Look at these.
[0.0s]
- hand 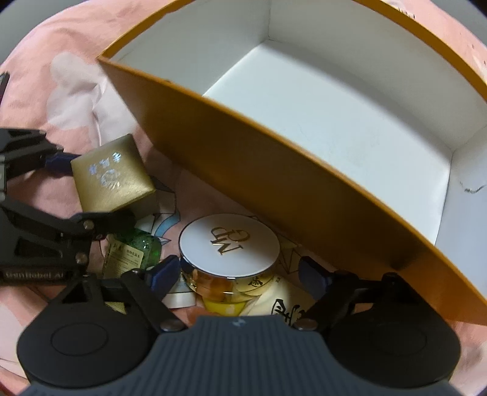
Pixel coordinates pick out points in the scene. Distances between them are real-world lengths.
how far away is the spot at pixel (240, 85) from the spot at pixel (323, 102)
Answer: 9.2 centimeters
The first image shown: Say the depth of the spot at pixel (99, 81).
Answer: 19.0 centimeters
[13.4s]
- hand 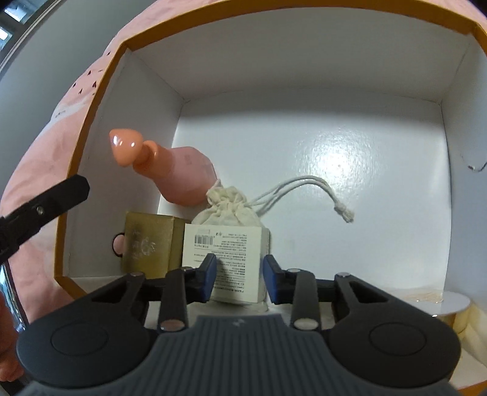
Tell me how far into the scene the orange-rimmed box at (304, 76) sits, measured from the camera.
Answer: 18.2 centimeters
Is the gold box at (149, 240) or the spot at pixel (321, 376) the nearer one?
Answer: The spot at pixel (321, 376)
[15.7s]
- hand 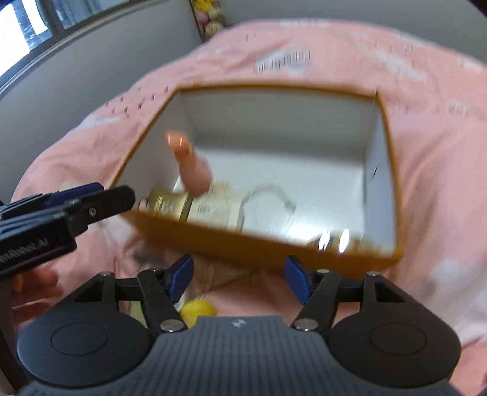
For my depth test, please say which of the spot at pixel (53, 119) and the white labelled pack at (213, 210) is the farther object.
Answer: The spot at pixel (53, 119)
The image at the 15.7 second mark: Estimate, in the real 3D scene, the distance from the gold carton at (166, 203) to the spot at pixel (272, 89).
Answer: 21.2 centimeters
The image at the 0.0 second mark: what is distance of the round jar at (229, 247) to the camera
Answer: 14.8 centimeters
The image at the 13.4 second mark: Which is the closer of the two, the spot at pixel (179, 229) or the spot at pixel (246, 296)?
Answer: The spot at pixel (246, 296)
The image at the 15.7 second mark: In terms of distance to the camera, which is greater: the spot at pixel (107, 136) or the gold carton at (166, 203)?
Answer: The spot at pixel (107, 136)
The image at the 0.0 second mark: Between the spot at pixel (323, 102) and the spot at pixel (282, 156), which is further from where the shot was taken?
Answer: The spot at pixel (323, 102)
